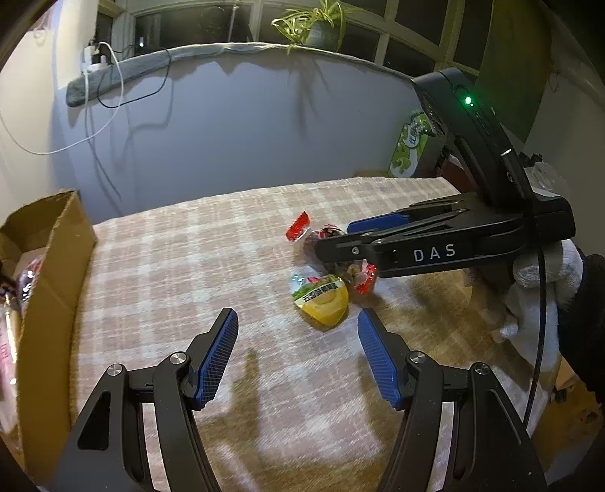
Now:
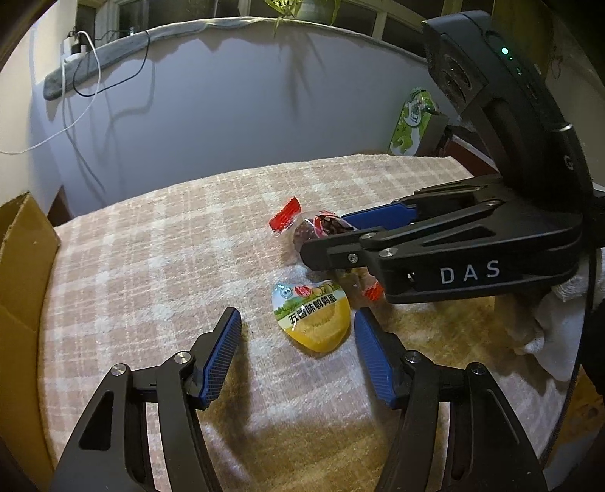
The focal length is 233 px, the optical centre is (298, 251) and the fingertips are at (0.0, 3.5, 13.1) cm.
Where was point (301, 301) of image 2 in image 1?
[312, 287]
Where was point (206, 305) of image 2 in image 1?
[238, 291]
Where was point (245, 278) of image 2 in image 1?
[268, 272]
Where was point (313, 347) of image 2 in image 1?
[321, 319]
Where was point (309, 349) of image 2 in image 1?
[318, 322]
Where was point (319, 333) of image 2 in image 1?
[325, 309]
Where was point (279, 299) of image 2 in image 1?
[296, 285]
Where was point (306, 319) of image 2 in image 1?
[315, 299]
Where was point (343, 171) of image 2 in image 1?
[344, 191]
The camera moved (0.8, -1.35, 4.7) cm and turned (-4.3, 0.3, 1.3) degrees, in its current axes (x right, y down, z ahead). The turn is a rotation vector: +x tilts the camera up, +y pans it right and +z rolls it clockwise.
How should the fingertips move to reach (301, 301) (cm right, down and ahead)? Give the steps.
Same point in image 1: (312, 287)
Lens distortion: small
Without the rotation = (312, 287) rotated by (4.3, -0.3, -1.3) degrees = (311, 269)
Shift in y = 269 − 301 = -32 px
Pixels from centre = 269 − 251 = 18 px
Depth = (focal length × move down − pixels from centre × move ahead) / shift = (233 × (-1.35) − 18 × 4.7) / (-32) = (-314.55 − 84.6) / (-32) = -399.15 / (-32) = 12.5 cm
Right of the camera = (x − centre x) × depth / focal length = (301 − 298) × 12.5 / 233 = 0.2 cm
Down from the camera = (y − centre y) × depth / focal length = (301 − 251) × 12.5 / 233 = 2.7 cm
From the fingertips = (right, down, depth) − fingertips = (0.2, 2.7, 12.5) − (0.0, 3.5, 13.1) = (0.2, -0.8, -0.6) cm
Between the fingers? yes
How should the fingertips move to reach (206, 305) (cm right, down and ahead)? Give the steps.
Same point in image 1: (238, 291)
Lens distortion: too large to triangulate
Estimated depth ≈ 13.0 cm
Right of the camera ≈ -5.5 cm
Down from the camera ≈ 3.3 cm
From the fingertips = (right, down, depth) − fingertips = (-5.5, 3.3, 13.0) − (0.0, 3.5, 13.1) = (-5.5, -0.2, -0.1) cm
Between the fingers? no
